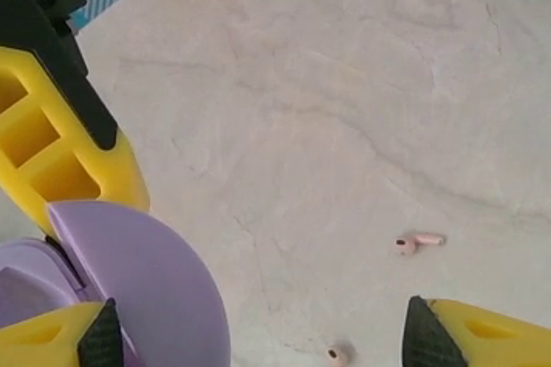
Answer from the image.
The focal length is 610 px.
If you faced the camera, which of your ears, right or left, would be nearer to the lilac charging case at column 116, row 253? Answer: right
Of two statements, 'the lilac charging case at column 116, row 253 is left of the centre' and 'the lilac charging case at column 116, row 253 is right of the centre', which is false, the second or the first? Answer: the second
